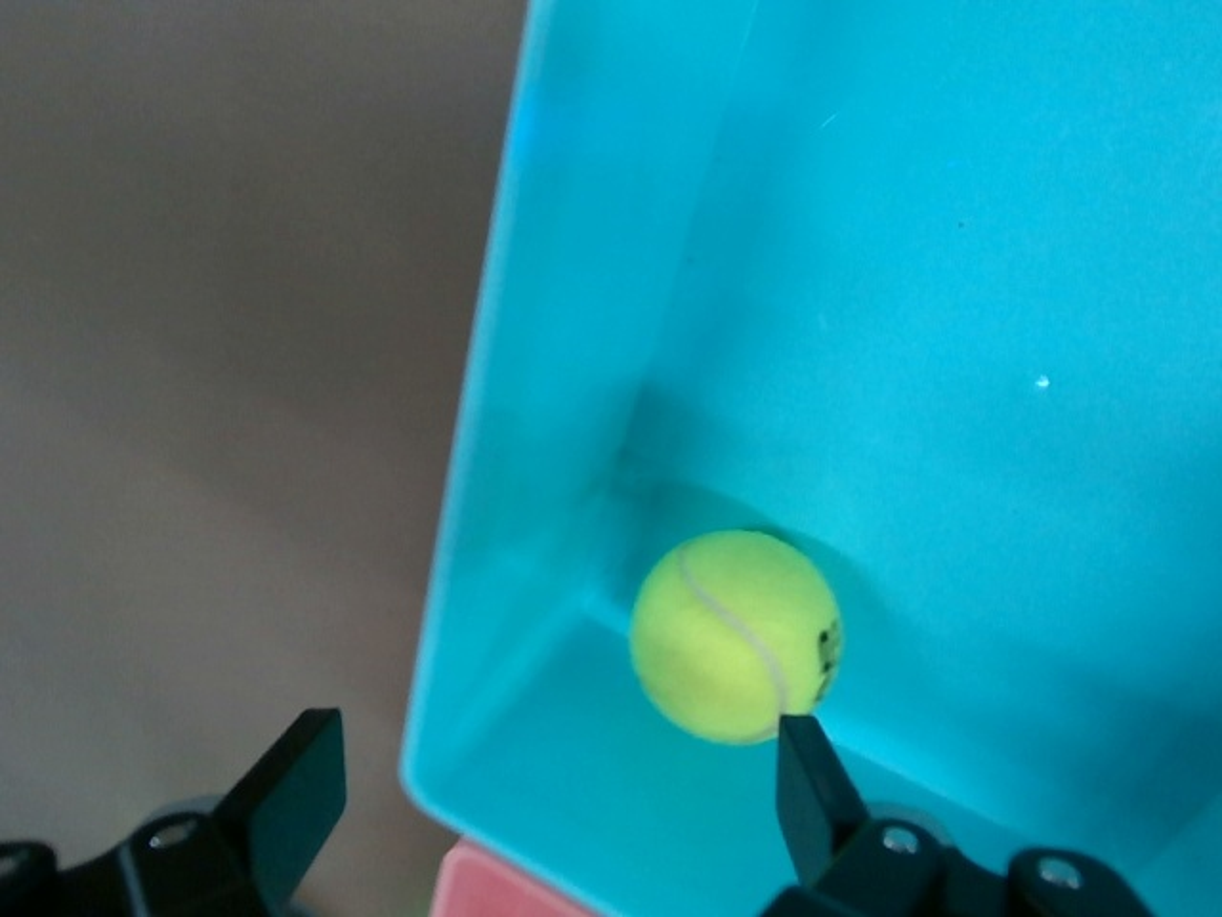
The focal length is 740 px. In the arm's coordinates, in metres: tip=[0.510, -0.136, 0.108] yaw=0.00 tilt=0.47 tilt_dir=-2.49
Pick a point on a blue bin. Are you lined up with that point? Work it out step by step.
Blue bin: at (854, 277)
Going straight down, the gripper lands at: (657, 585)
Gap right in the picture: about 0.044 m
Gap up in the picture: about 0.084 m
Picture right, in the arm's axes = (cos(yaw), sin(yaw)) = (cos(0.00), sin(0.00)) = (1.000, 0.000)
Picture up, in the arm's axes = (-sin(yaw), cos(yaw)) = (0.000, 1.000)
Move = gap right * picture right + gap up * picture up = 0.044 * (1.000, 0.000) + 0.084 * (0.000, 1.000) = (0.044, 0.084) m
New position = tip + move = (0.510, -0.136) + (0.044, 0.084) = (0.554, -0.052) m
Length of the move = sqrt(0.044^2 + 0.084^2) = 0.095 m
Lined up (within 0.02 m)? 0.095 >= 0.02, so no
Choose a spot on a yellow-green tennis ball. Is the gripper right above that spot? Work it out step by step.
Yellow-green tennis ball: at (736, 616)
Going straight down, the gripper lands at: (657, 585)
Gap right in the picture: about 0.026 m
Gap up in the picture: about 0.001 m
Picture right, in the arm's axes = (cos(yaw), sin(yaw)) = (cos(0.00), sin(0.00)) = (1.000, 0.000)
Picture up, in the arm's axes = (-sin(yaw), cos(yaw)) = (0.000, 1.000)
Move = gap right * picture right + gap up * picture up = 0.026 * (1.000, 0.000) + 0.001 * (0.000, 1.000) = (0.026, 0.001) m
New position = tip + move = (0.510, -0.136) + (0.026, 0.001) = (0.536, -0.135) m
Length of the move = sqrt(0.026^2 + 0.001^2) = 0.026 m
Lined up (within 0.02 m)? 0.026 >= 0.02, so no
